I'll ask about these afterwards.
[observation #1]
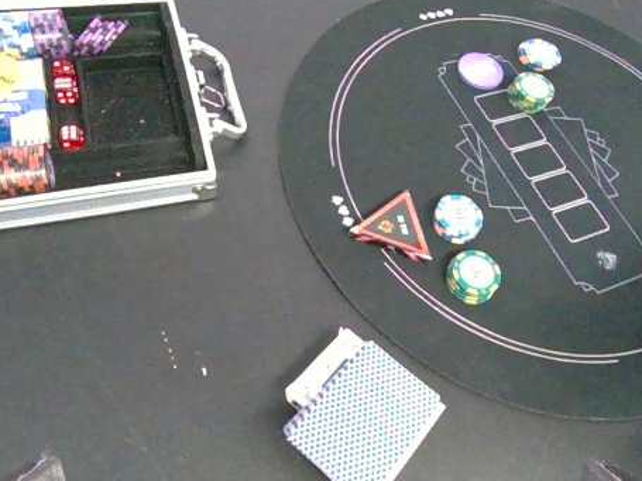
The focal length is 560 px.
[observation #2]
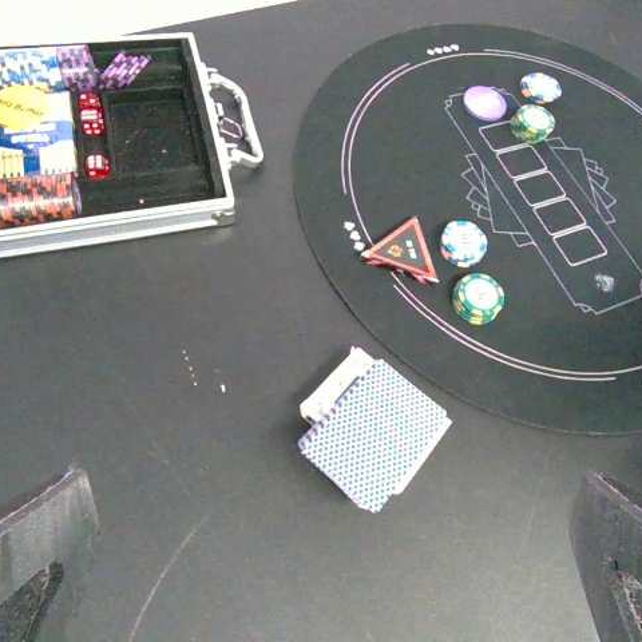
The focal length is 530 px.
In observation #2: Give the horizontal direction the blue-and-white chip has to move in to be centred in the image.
left
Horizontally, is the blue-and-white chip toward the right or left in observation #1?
right
